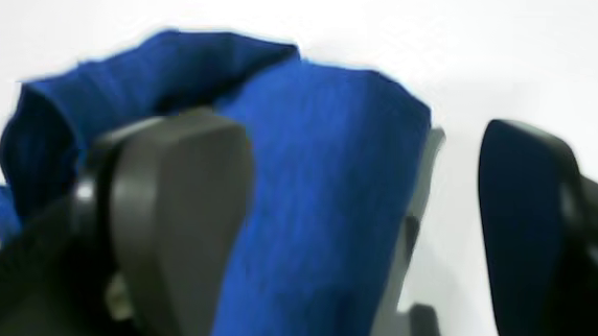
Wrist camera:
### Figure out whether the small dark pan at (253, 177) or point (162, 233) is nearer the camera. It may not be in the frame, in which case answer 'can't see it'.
can't see it

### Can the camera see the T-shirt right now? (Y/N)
Y.

